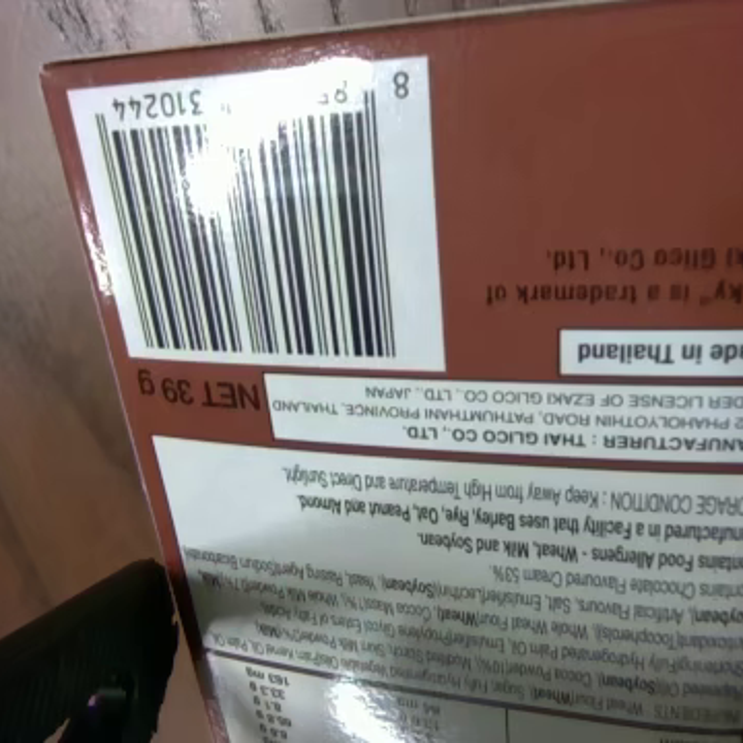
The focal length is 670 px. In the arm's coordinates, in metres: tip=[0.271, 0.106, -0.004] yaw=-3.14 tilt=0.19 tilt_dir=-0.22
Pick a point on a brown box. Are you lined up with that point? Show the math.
Brown box: at (467, 234)
Where the gripper would land: (444, 614)
Error right in the image ≈ 0.004 m
Error up in the image ≈ 0.056 m
Image right, in the arm's axes = (cos(yaw), sin(yaw)) = (cos(-3.14), sin(-3.14)) = (-1.000, -0.002)
Image up, in the arm's axes = (-sin(yaw), cos(yaw)) = (0.002, -1.000)
Move = error right × image right + error up × image up = 0.004 × (-1.000, -0.002) + 0.056 × (0.002, -1.000) = (-0.004, -0.056) m
Goal = tip + move = (0.271, 0.106) + (-0.004, -0.056) = (0.267, 0.050) m
Distance to move = √((-0.004)² + (-0.056)²) = 0.056 m
Lined up (within 0.02 m)? 0.056 ≥ 0.02, so no
